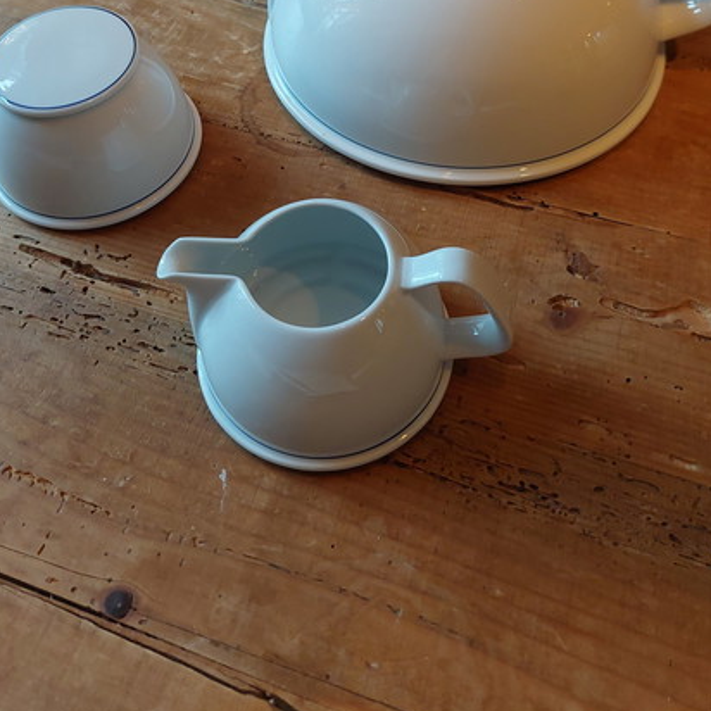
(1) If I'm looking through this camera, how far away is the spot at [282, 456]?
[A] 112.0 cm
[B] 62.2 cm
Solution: B
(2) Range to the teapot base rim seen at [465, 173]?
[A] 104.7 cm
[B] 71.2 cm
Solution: B
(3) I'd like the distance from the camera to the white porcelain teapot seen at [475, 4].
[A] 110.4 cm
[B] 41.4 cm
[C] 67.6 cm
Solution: C
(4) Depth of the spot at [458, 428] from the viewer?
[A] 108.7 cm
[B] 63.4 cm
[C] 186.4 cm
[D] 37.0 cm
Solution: B
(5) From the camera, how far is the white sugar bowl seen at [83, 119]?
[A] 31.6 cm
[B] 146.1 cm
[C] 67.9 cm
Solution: C
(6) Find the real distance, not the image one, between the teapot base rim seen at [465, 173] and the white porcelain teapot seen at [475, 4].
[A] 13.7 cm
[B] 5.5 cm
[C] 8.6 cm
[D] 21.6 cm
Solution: C
